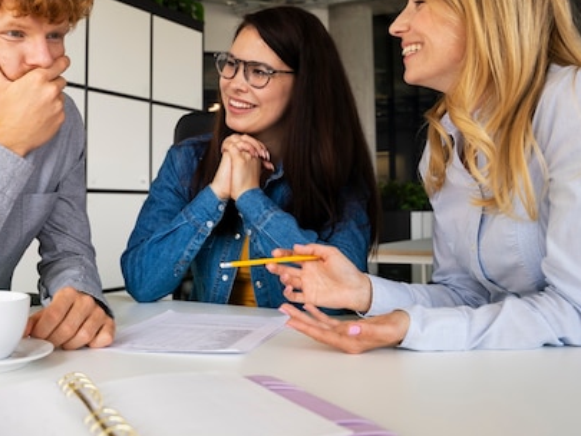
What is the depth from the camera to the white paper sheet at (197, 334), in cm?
95.0
